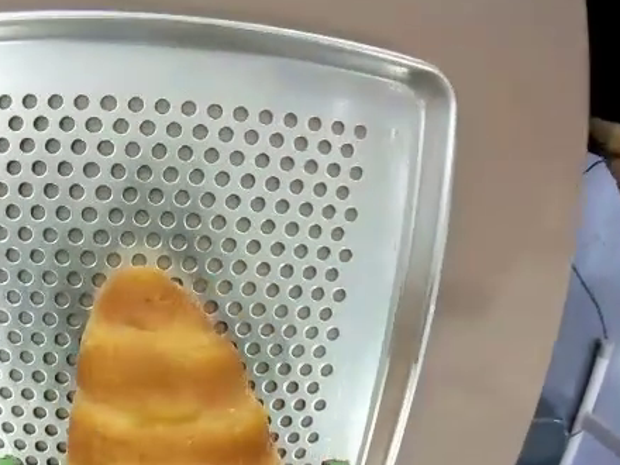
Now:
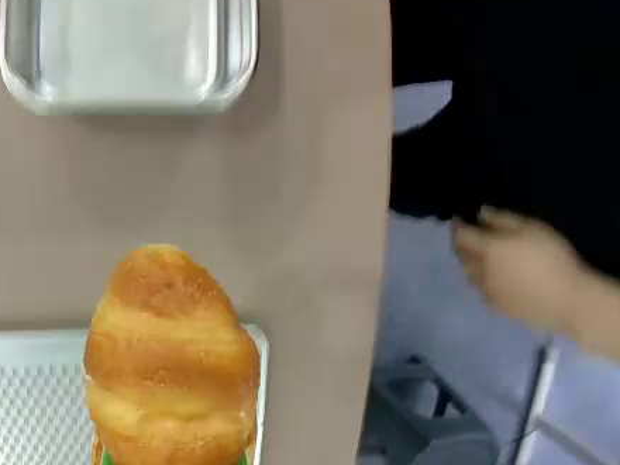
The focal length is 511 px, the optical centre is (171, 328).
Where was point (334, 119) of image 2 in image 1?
out of view
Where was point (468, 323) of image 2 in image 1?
hidden
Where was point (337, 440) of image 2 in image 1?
[535, 329]
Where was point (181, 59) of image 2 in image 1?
out of view
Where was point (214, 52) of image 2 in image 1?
out of view
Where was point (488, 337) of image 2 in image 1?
hidden
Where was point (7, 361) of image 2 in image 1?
out of view
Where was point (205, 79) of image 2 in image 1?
out of view
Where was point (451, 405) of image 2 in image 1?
hidden
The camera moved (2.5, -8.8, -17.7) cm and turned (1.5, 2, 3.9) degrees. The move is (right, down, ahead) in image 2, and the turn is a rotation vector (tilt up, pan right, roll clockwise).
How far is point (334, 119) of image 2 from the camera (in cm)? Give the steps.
In image 1: out of view, so can't triangulate
Depth ≈ 29.3 cm
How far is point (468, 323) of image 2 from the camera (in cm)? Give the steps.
In image 1: hidden, so can't triangulate
Depth ≈ 134.8 cm
